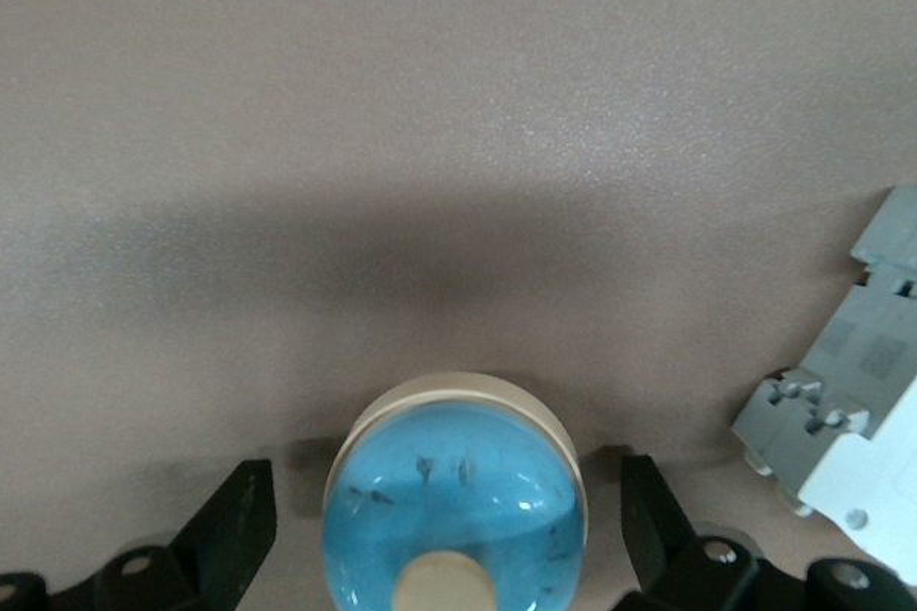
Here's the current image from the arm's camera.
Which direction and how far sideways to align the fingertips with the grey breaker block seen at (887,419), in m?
For the grey breaker block seen at (887,419): 0.086 meters to the right.
